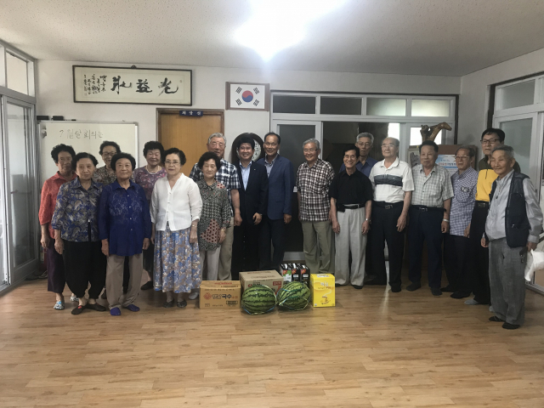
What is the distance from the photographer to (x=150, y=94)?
4980 mm

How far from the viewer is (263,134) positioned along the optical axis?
17.0 ft

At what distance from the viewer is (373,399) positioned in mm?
2219

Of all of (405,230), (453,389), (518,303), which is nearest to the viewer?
(453,389)

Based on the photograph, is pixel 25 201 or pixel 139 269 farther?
pixel 25 201

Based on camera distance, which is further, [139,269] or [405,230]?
[405,230]

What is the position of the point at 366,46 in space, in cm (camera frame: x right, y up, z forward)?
(97, 162, 414)

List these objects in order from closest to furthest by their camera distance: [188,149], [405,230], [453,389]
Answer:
[453,389] < [405,230] < [188,149]

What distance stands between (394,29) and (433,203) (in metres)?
1.69

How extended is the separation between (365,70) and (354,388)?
4034 mm

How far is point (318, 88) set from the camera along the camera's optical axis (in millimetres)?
5246

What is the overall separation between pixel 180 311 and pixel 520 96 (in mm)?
4406

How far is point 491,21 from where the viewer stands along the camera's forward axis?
3.42 meters

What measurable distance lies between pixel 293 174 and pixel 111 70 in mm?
2600

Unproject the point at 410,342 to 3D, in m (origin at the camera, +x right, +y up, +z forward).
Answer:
(1.01, -1.01, 2.93)

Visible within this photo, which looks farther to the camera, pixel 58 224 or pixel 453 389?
pixel 58 224

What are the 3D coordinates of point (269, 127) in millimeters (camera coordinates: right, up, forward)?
(-38, 978, 5180)

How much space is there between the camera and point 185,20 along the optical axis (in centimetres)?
347

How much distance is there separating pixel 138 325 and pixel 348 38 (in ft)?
10.5

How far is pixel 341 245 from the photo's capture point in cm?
424

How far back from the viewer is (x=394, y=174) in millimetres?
4094

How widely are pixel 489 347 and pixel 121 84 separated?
184 inches

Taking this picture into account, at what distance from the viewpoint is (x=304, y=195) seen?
14.1 ft
